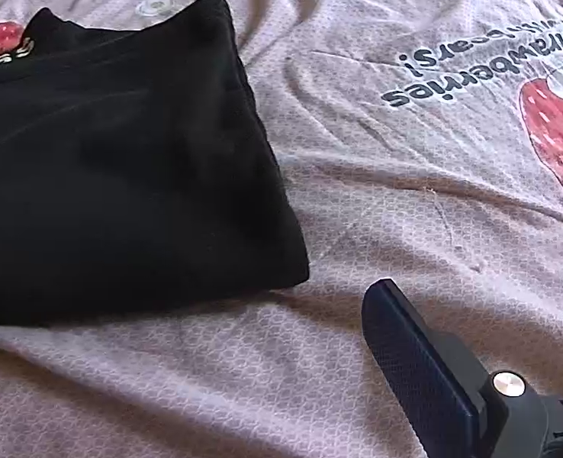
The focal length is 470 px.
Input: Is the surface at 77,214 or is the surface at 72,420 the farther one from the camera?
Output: the surface at 77,214
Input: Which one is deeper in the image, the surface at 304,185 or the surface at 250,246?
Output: the surface at 304,185
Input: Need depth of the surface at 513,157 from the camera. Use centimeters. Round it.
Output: 25 centimetres
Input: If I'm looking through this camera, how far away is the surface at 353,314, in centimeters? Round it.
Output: 19 centimetres
